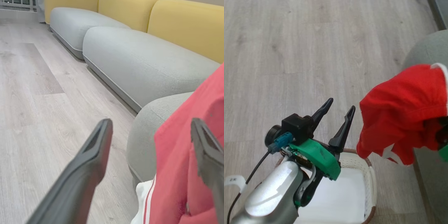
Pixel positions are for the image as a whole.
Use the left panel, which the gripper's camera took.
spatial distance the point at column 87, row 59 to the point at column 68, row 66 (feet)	0.6
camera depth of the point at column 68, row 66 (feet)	5.7
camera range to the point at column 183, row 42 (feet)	4.8
